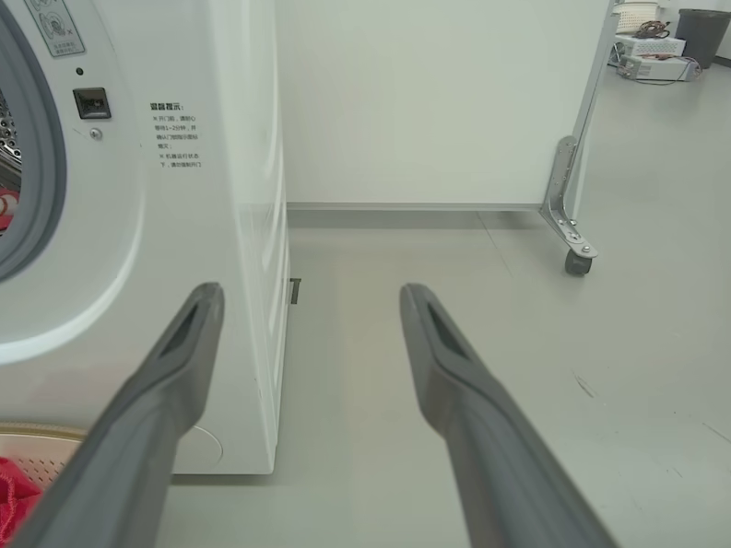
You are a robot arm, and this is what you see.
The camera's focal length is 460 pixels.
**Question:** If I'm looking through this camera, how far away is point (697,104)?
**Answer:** 197 cm

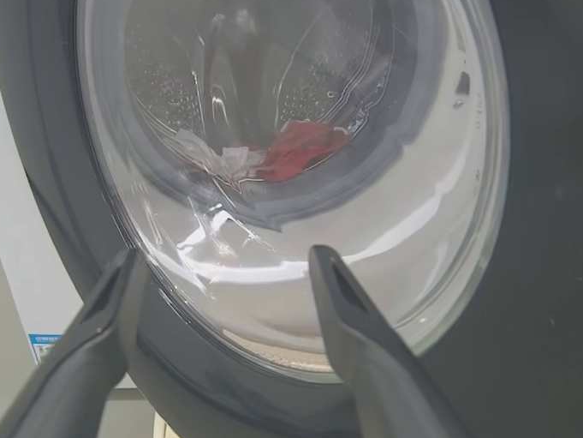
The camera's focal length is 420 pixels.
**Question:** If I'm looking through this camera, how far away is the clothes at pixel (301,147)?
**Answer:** 44 cm

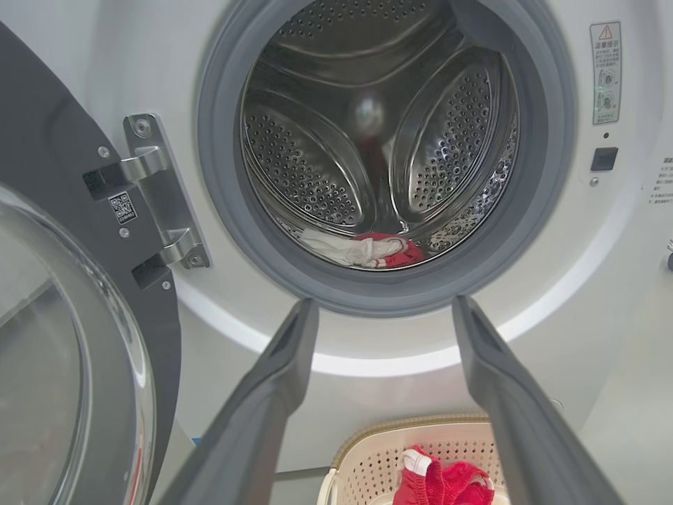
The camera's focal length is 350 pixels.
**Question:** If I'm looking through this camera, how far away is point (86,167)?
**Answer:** 22 cm

